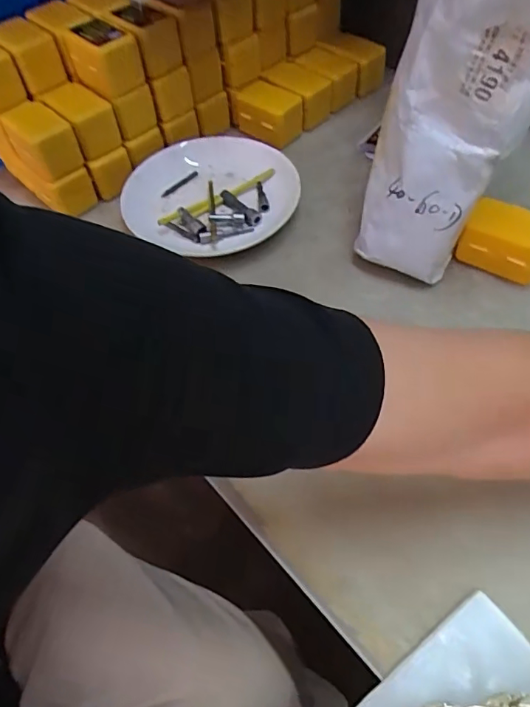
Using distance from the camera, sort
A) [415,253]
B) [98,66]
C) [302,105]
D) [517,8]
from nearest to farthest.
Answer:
[517,8], [415,253], [98,66], [302,105]

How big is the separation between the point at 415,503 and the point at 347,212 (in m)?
0.337

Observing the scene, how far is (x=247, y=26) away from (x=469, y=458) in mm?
555

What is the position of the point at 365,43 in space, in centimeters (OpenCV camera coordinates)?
(13.5, -41.8, 68.4)

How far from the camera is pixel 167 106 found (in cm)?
60.6

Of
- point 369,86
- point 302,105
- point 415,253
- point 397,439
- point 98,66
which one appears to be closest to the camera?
point 397,439

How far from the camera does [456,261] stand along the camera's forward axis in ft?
1.748

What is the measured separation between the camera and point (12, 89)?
561 mm

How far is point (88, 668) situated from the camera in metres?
0.501

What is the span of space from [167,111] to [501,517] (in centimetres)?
55.8

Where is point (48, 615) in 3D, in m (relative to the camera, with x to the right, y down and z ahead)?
(-0.216, 0.261, 0.506)

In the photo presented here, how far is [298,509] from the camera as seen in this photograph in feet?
1.338

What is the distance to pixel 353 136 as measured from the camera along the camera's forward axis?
66.6 centimetres

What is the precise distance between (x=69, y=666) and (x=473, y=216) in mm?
594

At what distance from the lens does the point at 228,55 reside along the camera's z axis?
61.4 centimetres

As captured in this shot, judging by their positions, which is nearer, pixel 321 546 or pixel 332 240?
pixel 321 546

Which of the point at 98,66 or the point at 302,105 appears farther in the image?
the point at 302,105

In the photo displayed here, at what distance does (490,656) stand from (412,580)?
0.065m

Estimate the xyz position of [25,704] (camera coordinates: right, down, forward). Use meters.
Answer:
(-0.235, 0.344, 0.496)

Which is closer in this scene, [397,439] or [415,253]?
[397,439]

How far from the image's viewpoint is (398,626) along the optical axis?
1.171 feet

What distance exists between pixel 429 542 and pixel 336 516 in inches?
2.84

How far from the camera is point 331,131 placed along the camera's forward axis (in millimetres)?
682
